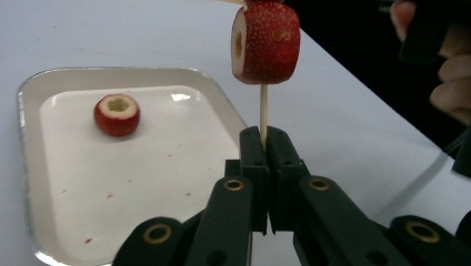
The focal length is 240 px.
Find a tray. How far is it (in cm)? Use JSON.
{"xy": [107, 182], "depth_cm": 15.3}
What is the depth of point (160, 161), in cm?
17.7
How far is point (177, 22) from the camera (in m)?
0.34
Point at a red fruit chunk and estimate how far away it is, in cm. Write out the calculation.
Location: (117, 112)
Edge pixels: (117, 94), (117, 135)
Apparent span = 135 - 94 = 41 px
Physical span ≈ 3.1 cm
Depth = focal length × physical span / apparent span = 240 × 3.1 / 41 = 18.1 cm
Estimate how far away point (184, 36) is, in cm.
31.9
